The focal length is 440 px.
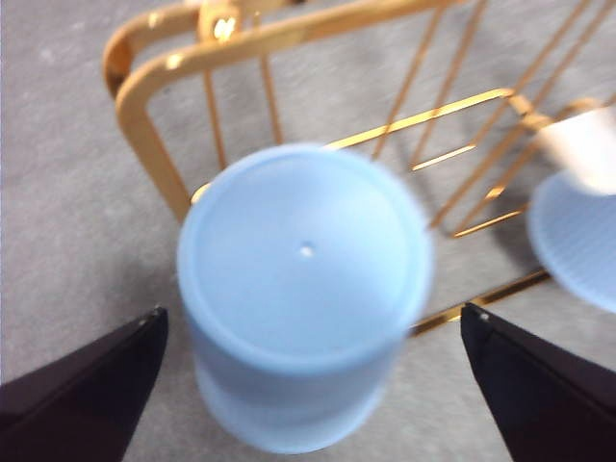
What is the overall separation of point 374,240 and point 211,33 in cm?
5.5

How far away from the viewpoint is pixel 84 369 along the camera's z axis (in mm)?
92

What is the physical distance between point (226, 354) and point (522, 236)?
8.97 inches

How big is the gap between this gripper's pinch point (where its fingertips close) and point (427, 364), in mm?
127

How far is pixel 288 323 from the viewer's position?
0.303ft

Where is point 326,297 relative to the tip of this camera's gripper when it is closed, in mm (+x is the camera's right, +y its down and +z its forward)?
(3, -13, -38)

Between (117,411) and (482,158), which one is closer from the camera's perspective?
(117,411)

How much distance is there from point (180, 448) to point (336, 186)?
17.7 centimetres

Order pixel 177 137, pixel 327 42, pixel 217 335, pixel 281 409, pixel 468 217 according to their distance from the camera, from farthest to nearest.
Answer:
pixel 327 42 > pixel 177 137 > pixel 468 217 > pixel 281 409 > pixel 217 335

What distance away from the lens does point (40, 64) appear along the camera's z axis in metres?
0.305

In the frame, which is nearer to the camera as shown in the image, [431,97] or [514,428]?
[514,428]

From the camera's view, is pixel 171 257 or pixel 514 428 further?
pixel 171 257

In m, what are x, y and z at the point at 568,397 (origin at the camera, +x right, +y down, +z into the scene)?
(0.050, 0.033, 0.087)

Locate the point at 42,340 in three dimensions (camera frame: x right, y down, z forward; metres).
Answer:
(-0.145, 0.058, 0.233)

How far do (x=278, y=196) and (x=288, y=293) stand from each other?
0.023 metres

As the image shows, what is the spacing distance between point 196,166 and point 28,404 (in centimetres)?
21.3

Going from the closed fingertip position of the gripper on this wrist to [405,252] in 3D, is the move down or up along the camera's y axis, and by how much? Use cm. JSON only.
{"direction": "up", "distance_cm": 2.2}

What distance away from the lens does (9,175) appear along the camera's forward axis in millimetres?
270

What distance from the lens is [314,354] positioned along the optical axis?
9.0cm

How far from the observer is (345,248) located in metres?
0.098

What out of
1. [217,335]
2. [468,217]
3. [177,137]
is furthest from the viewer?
[177,137]

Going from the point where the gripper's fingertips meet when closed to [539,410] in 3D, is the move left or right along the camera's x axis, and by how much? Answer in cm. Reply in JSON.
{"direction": "right", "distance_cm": 4.9}

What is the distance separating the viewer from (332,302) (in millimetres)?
94

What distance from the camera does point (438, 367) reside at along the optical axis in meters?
0.234

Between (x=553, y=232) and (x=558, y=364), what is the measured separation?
135mm

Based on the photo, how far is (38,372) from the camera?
9.1cm

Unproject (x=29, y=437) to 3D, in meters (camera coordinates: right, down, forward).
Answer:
(-0.050, 0.036, 0.076)
